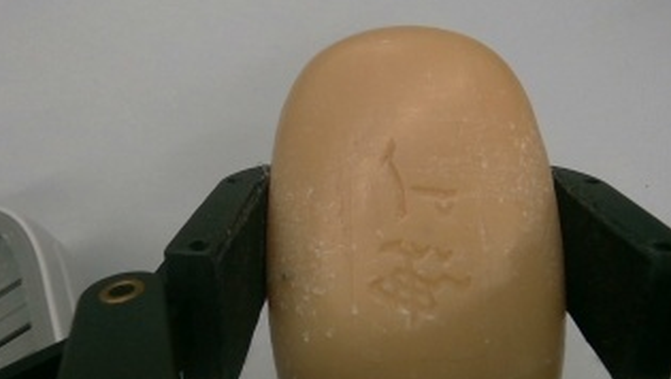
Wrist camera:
<question>Verify: the spot at (424, 367) has smaller depth from the camera than the spot at (669, 141).</question>
<answer>Yes</answer>
<question>Can you tell how far the spot at (554, 39) is from the camera? Answer in centimeters. Answer in a sentence.</question>
<answer>The depth at the spot at (554, 39) is 25.1 centimeters.</answer>
<question>I'd like the distance from the camera to the spot at (199, 320). Answer in centimeters. Answer in a sentence.</question>
<answer>The depth at the spot at (199, 320) is 6.9 centimeters.</answer>
<question>Would the spot at (331, 7) be more than 50 centimeters from the camera in this shot?</question>
<answer>No</answer>
<question>Could you tell me how far apart the spot at (199, 320) and the spot at (265, 122) really are? Answer in centimeters. Answer in a sentence.</question>
<answer>Between the spot at (199, 320) and the spot at (265, 122), the distance is 17.5 centimeters.</answer>
<question>Range to the spot at (586, 3)? Answer in centimeters. Answer in a sentence.</question>
<answer>The depth of the spot at (586, 3) is 26.3 centimeters.</answer>
